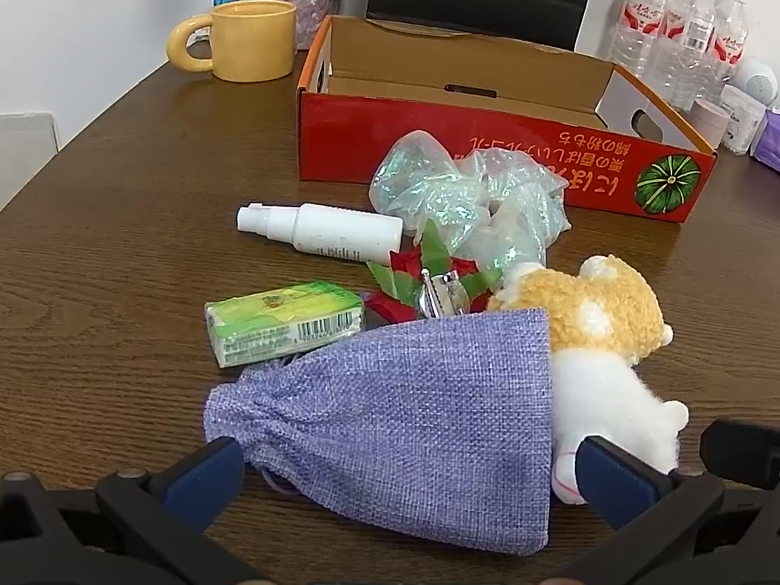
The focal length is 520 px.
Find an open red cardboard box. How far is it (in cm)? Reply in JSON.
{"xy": [351, 132], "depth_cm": 34.0}
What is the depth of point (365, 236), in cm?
28.6
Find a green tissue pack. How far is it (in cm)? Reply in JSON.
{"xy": [283, 322], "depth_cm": 21.4}
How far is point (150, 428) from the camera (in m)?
0.208
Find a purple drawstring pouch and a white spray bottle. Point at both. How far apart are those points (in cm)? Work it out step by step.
Purple drawstring pouch: at (409, 424), depth ≈ 20.4 cm
White spray bottle: at (325, 228), depth ≈ 28.8 cm
Offset in the image plane ≈ 10.3 cm
Depth offset = 28.8 − 20.4 = 8.4 cm
Distance = √(offset in the image plane² + depth offset²) = √(10.3² + 8.4²) = 13.3 cm
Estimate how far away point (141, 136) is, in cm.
39.6
